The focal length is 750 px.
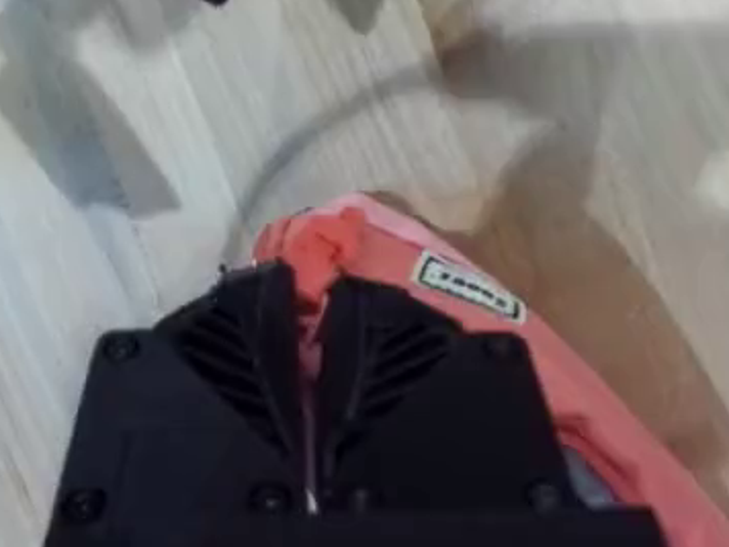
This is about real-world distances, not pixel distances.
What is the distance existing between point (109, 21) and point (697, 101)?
0.700 ft

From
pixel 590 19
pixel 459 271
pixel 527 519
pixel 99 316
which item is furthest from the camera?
pixel 99 316

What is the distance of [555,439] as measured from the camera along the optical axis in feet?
0.472

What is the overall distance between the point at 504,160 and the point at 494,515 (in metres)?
0.168

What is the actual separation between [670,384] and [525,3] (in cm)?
14.0

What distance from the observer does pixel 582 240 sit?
0.868 feet

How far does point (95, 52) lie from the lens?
28.7 cm

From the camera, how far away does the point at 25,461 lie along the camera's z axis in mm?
347

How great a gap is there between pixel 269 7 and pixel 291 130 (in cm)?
4.5

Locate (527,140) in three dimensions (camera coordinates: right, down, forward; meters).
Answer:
(0.055, -0.046, 0.260)

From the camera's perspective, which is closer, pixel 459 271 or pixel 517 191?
pixel 459 271

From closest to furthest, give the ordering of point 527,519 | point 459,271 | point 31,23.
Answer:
point 527,519
point 459,271
point 31,23

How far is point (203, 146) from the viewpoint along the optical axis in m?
0.287

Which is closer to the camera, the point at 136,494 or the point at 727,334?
the point at 136,494

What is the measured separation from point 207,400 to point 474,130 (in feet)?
0.504

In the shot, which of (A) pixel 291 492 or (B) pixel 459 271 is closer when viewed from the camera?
(A) pixel 291 492

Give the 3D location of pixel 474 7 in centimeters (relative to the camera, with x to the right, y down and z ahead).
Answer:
(3.7, -9.0, 25.3)

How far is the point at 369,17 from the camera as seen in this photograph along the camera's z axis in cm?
26.1

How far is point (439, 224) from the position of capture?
274 mm

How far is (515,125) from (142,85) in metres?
0.143

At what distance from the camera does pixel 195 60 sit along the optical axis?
0.279 m

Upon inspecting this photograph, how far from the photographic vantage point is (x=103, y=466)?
13.4 centimetres

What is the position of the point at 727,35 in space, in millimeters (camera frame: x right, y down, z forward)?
(113, -74, 239)
